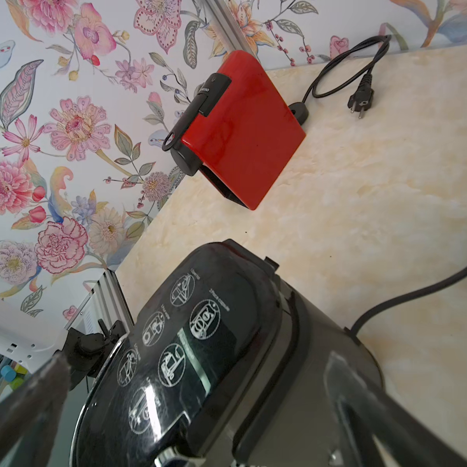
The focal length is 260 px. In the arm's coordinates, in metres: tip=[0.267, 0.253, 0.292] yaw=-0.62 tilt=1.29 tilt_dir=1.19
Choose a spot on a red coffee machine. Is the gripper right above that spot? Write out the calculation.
Red coffee machine: pixel (236, 133)
Where the gripper would land: (377, 442)
Gap right in the picture: about -0.034 m
Gap up in the picture: about 0.389 m
Picture right, in the arm's axes = (cos(yaw), sin(yaw)) = (cos(-0.62), sin(-0.62)) = (0.814, -0.581)
Picture up, in the arm's axes = (-sin(yaw), cos(yaw)) = (0.581, 0.814)
Move = gap right * picture right + gap up * picture up = -0.034 * (0.814, -0.581) + 0.389 * (0.581, 0.814) = (0.198, 0.336) m
Target = tip + move = (0.267, 0.253) + (0.198, 0.336) = (0.465, 0.589) m
Length of the move = sqrt(0.198^2 + 0.336^2) = 0.390 m
Lined up (within 0.02 m)? 0.390 >= 0.02, so no
